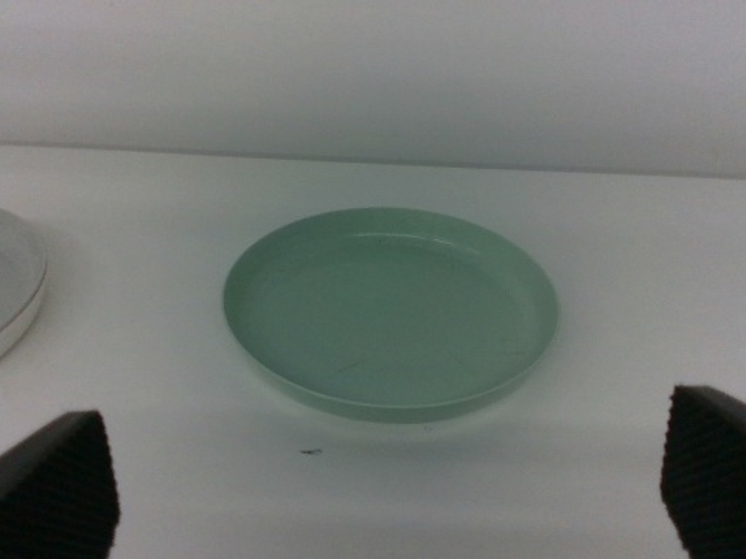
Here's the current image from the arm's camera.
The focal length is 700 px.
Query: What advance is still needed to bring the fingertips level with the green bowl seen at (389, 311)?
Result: 28.4 centimeters more.
